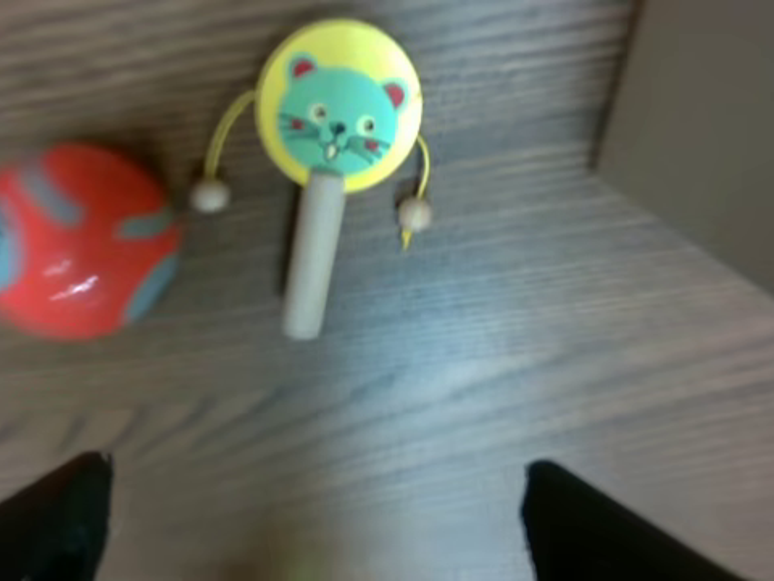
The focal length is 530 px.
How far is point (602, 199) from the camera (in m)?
0.177
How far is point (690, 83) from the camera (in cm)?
12.5
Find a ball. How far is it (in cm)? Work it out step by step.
Position in the image: (71, 236)
Opposite edges: (32, 157), (105, 333)
Span in pixels = sqrt((105 - 32)^2 + (333 - 157)^2) = 191 px
Physical span ≈ 5.2 cm
Depth = focal length * physical span / span in pixels = 530 * 5.2 / 191 = 14.4 cm
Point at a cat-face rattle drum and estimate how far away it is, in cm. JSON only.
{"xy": [337, 96], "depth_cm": 15.7}
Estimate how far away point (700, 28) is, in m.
0.123
